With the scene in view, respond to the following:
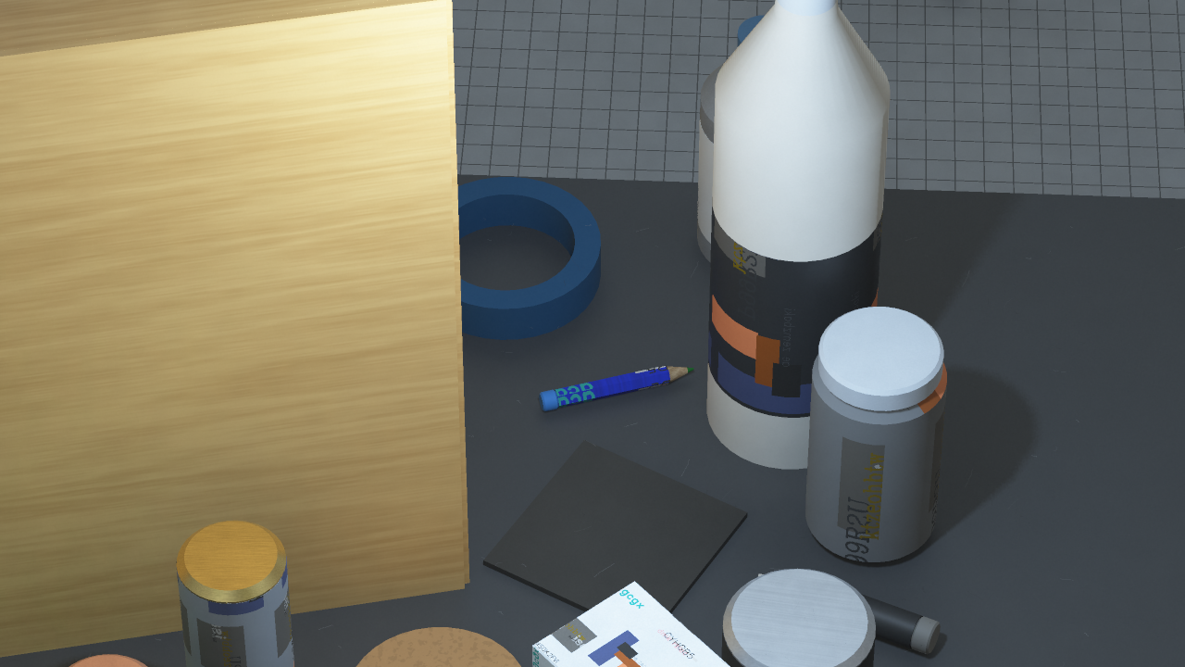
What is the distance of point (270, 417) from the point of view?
217.6cm

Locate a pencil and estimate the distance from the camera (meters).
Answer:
(610,386), 2.383 meters

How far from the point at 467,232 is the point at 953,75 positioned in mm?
1528

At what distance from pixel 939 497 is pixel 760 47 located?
0.961ft

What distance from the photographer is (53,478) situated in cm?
217.6

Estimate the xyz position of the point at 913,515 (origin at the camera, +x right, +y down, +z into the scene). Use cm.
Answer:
(16.6, 9.4, 228.2)

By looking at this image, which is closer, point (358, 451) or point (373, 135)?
point (373, 135)

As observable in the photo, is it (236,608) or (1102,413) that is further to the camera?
(1102,413)

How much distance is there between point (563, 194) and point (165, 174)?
457 mm

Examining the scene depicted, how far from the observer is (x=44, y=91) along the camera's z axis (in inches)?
78.65

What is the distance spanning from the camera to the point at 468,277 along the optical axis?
2455 mm

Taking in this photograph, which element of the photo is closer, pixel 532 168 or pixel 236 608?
pixel 236 608

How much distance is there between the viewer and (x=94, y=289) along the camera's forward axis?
2.091 meters

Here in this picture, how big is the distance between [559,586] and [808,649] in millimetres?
209

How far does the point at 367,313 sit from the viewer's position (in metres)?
2.138

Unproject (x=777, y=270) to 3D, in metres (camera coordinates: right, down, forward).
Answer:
(0.094, -0.032, 2.249)

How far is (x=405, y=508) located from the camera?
2.242 metres

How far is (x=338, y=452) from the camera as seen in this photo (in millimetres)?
2203
